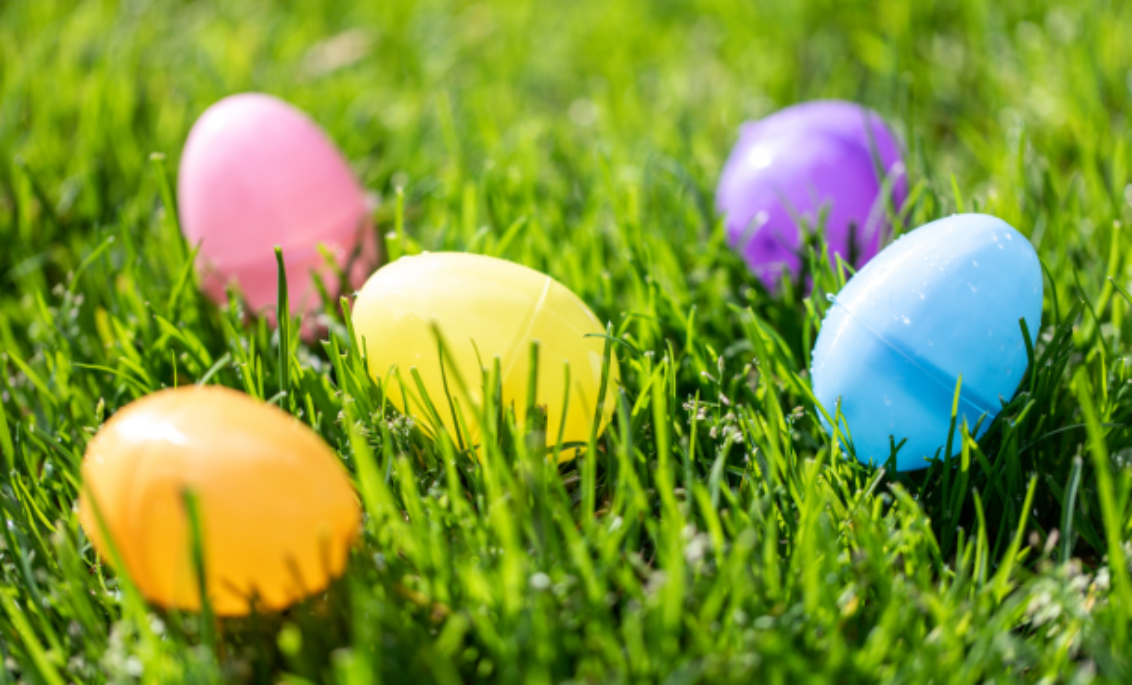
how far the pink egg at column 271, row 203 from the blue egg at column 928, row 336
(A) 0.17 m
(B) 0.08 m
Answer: (A) 0.17 m
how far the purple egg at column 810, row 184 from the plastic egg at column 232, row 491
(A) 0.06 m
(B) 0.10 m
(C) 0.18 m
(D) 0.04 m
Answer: (C) 0.18 m
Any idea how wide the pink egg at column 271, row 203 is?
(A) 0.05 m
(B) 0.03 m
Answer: (A) 0.05 m
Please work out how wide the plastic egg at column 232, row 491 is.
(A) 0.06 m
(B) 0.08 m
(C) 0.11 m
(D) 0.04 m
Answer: (D) 0.04 m
